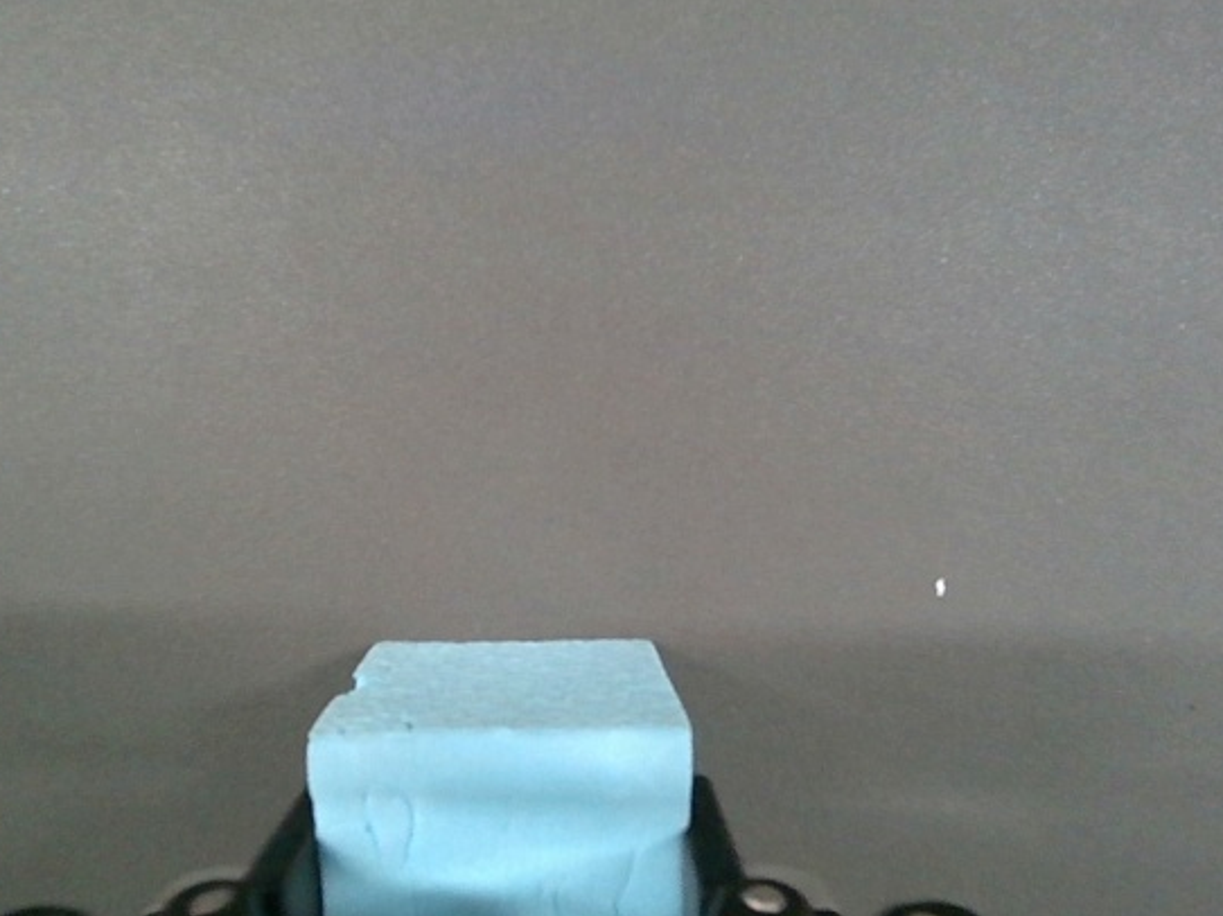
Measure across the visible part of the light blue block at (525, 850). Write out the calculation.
Actual size: about 5.4 cm
Edge pixels: (323, 850), (682, 850)
Size in pixels = 682 - 323 = 359 px
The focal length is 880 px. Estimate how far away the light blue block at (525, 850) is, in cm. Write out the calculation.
Distance = focal length * actual size / size in pixels = 880 * 5.4 / 359 = 13.2 cm
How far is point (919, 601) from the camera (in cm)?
19.1
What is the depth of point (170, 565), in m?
0.18
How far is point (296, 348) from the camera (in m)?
0.18
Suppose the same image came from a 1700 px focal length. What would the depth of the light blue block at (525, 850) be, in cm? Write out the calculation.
Distance = focal length * actual size / size in pixels = 1700 * 5.4 / 359 = 25.6 cm
